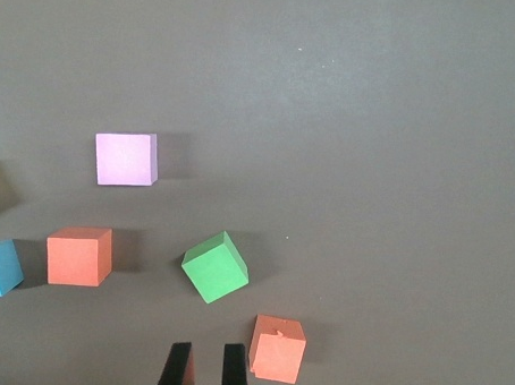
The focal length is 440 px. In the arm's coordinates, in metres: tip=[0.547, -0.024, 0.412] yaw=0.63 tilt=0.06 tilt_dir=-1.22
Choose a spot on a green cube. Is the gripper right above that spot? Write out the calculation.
Green cube: at (216, 268)
Going straight down, the gripper lands at: (231, 195)
Gap right in the image ~ -0.018 m
Gap up in the image ~ -0.081 m
Image right, in the arm's axes = (cos(yaw), sin(yaw)) = (cos(0.63), sin(0.63)) = (0.808, 0.589)
Image up, in the arm's axes = (-sin(yaw), cos(yaw)) = (-0.589, 0.808)
Move = gap right * image right + gap up * image up = -0.018 * (0.808, 0.589) + (-0.081) * (-0.589, 0.808) = (0.033, -0.076) m
New position = tip + move = (0.547, -0.024) + (0.033, -0.076) = (0.580, -0.100) m
Distance to move = sqrt(0.033**2 + (-0.076)**2) = 0.083 m
Lined up (within 0.02 m)? 0.083 >= 0.02, so no
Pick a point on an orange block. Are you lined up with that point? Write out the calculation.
Orange block: at (79, 249)
Going straight down, the gripper lands at: (231, 195)
Gap right in the image ~ -0.182 m
Gap up in the image ~ -0.054 m
Image right, in the arm's axes = (cos(yaw), sin(yaw)) = (cos(0.63), sin(0.63)) = (0.808, 0.589)
Image up, in the arm's axes = (-sin(yaw), cos(yaw)) = (-0.589, 0.808)
Move = gap right * image right + gap up * image up = -0.182 * (0.808, 0.589) + (-0.054) * (-0.589, 0.808) = (-0.115, -0.151) m
New position = tip + move = (0.547, -0.024) + (-0.115, -0.151) = (0.432, -0.175) m
Distance to move = sqrt((-0.115)**2 + (-0.151)**2) = 0.190 m
Lined up (within 0.02 m)? 0.190 >= 0.02, so no
